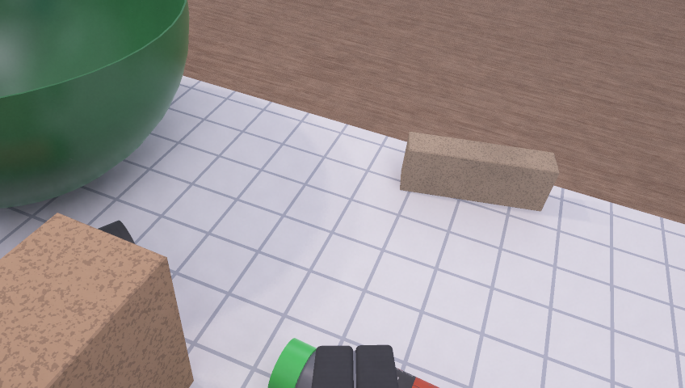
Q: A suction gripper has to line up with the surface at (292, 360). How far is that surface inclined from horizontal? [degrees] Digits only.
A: 9
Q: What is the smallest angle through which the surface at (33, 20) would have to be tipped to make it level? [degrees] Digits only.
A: 63
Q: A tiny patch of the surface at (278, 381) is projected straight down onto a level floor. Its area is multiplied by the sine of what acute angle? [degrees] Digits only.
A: 35
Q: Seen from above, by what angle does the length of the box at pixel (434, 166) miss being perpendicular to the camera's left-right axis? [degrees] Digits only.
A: 87
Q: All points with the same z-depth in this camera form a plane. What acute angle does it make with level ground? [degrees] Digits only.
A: 48
